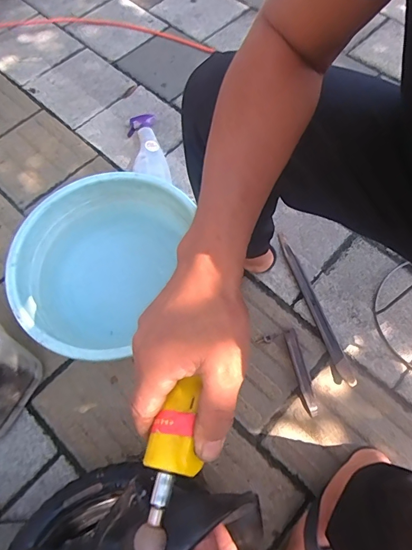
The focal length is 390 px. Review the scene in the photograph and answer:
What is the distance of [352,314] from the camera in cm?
80.9

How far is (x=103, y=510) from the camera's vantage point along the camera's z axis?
54.5cm

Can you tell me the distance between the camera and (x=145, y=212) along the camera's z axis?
32.86 inches

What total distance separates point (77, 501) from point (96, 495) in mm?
25

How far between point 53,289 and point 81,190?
0.21m

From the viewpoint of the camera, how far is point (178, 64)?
1121 mm

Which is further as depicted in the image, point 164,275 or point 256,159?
point 164,275

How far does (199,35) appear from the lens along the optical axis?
115.9 centimetres

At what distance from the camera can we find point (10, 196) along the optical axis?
3.081 feet

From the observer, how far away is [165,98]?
1.07m

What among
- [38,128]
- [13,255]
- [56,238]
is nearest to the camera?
[13,255]

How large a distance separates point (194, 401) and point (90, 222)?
1.979ft

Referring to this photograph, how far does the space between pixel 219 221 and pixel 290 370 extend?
54.7cm

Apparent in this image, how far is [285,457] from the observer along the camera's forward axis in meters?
0.71

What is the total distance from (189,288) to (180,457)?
0.408ft

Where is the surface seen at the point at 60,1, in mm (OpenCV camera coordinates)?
(-455, -853, 1191)

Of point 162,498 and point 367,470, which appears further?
point 367,470

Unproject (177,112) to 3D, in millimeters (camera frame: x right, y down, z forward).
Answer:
(-77, -443, 1038)

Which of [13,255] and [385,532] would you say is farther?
[13,255]

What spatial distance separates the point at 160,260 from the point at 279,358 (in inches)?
13.07

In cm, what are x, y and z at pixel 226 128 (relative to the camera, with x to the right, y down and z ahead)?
(1.7, -12.5, 32.6)

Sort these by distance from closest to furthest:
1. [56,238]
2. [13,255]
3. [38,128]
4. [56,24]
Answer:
1. [13,255]
2. [56,238]
3. [38,128]
4. [56,24]

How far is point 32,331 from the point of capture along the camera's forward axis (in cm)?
68.5
